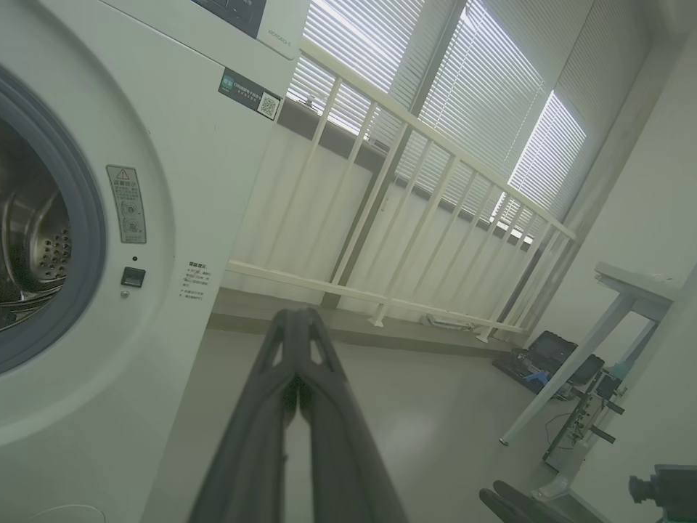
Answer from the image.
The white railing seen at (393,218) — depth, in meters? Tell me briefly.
Its depth is about 1.80m.

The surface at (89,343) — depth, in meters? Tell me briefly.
Its depth is about 0.37m.

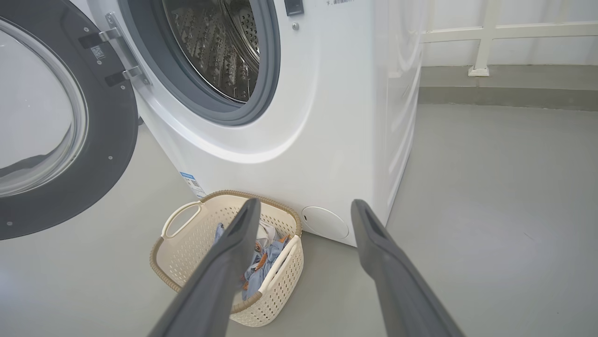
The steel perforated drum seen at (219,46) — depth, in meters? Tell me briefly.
Its depth is about 0.64m.

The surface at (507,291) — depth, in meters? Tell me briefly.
Its depth is about 0.40m.

